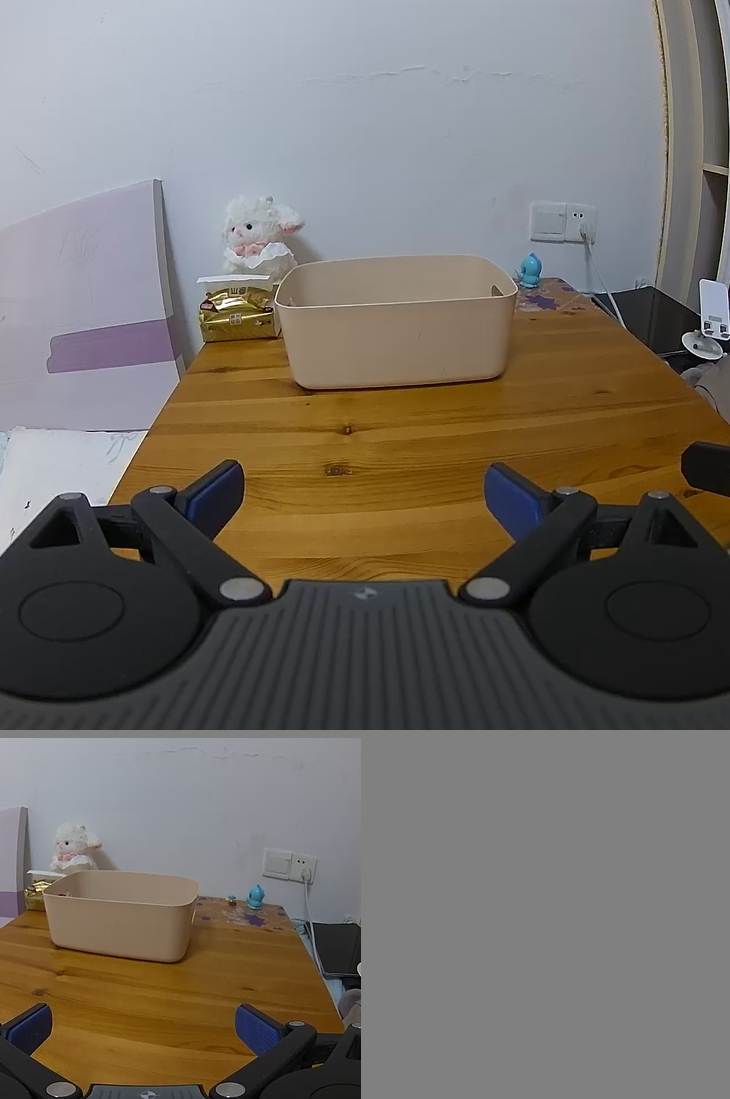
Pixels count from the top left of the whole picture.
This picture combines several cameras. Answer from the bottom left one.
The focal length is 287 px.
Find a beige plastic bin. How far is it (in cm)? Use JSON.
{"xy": [122, 914], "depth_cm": 48.7}
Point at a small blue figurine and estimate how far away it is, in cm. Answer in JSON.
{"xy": [255, 897], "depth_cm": 78.7}
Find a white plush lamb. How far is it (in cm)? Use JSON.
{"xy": [73, 849], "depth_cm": 79.4}
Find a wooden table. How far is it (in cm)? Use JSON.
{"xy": [134, 986], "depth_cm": 46.9}
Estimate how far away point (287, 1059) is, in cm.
6.8
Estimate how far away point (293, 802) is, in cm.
70.8
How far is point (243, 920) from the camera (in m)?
0.72
